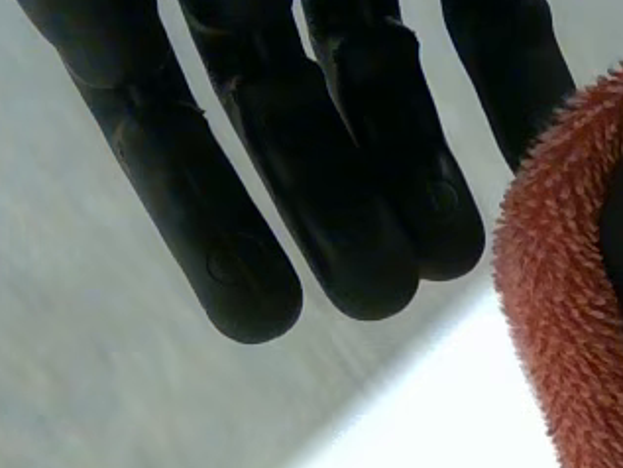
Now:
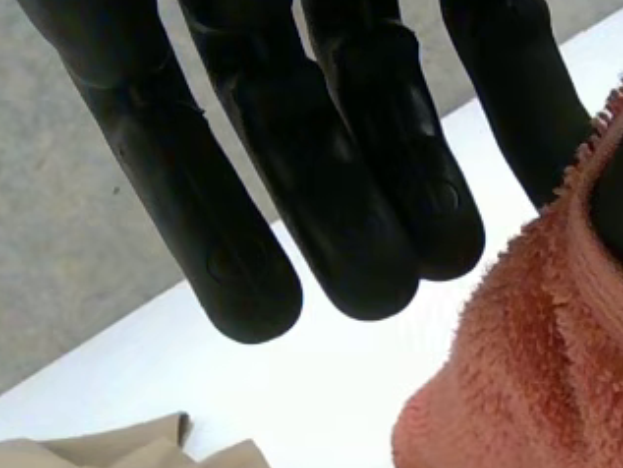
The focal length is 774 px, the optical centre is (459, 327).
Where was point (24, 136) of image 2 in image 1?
[49, 435]
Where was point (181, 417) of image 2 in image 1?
out of view
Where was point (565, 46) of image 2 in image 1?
hidden
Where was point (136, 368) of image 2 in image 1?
out of view
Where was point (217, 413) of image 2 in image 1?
out of view
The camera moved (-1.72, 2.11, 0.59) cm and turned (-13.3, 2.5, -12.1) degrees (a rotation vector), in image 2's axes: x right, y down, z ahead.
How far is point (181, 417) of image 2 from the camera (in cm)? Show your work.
Match in image 1: out of view, so can't triangulate
Depth ≈ 48.2 cm
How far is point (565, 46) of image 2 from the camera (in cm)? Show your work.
Match in image 1: hidden, so can't triangulate
Depth ≈ 82.2 cm
